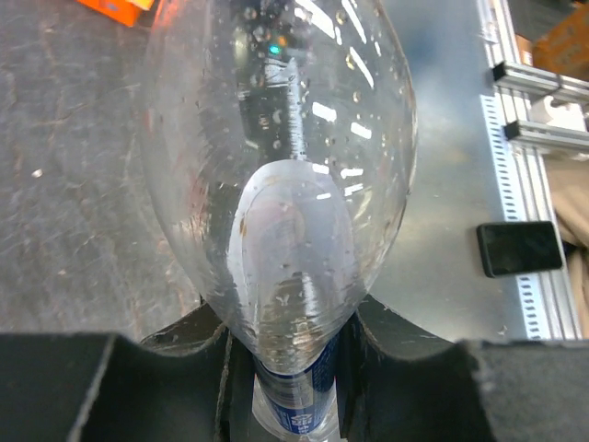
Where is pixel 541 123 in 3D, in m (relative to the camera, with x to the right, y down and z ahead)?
(0.421, -0.171, 0.621)

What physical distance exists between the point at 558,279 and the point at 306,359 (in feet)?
2.151

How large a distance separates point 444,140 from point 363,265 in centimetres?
53.8

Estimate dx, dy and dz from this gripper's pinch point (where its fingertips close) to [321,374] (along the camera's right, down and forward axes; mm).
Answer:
(8, 24, -47)

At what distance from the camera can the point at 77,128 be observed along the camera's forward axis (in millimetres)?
363

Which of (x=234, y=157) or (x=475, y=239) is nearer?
(x=234, y=157)

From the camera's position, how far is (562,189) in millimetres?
757

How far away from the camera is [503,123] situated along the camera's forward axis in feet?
2.039

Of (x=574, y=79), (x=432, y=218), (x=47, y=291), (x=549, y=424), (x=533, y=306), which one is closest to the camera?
(x=549, y=424)

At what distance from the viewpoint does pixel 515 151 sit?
2.026ft

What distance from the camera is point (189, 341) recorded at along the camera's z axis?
0.073m

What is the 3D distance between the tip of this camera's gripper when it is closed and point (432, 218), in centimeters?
40.8

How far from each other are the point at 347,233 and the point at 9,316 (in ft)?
1.180

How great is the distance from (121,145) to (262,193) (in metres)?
0.361

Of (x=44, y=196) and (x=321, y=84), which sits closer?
(x=321, y=84)

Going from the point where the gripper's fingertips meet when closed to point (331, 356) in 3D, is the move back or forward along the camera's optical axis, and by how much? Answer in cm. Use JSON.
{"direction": "back", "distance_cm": 4.3}

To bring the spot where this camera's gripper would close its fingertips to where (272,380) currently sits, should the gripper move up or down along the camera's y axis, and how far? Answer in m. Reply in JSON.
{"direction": "down", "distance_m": 0.024}

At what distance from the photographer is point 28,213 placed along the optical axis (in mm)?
331

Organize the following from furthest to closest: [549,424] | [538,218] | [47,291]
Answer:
[538,218]
[47,291]
[549,424]

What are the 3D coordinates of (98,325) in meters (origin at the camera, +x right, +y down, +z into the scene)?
(-0.187, 0.096, 0.332)

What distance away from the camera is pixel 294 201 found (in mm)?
71

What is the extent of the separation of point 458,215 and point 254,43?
1.719 feet

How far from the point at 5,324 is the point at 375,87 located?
0.374m

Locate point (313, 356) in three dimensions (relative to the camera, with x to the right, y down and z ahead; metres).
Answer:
(0.003, 0.032, 0.085)

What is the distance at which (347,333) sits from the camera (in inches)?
4.00

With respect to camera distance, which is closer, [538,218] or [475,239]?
[475,239]

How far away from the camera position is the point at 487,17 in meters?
0.675
